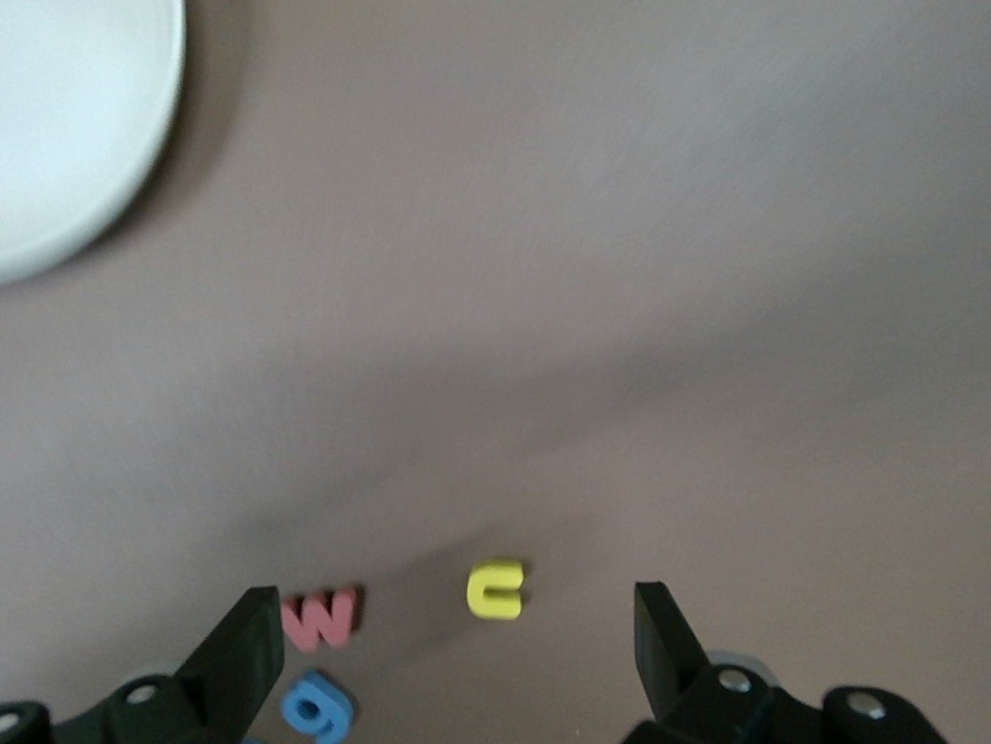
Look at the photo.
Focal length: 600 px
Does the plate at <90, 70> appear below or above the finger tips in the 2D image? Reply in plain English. In the 2D image, the plate at <90, 70> is above the finger tips.
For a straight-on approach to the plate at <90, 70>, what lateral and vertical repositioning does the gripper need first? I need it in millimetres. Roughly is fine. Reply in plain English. Needs 148 mm to the left and 169 mm up to point at the plate at <90, 70>.
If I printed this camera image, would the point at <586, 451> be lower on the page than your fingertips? No.
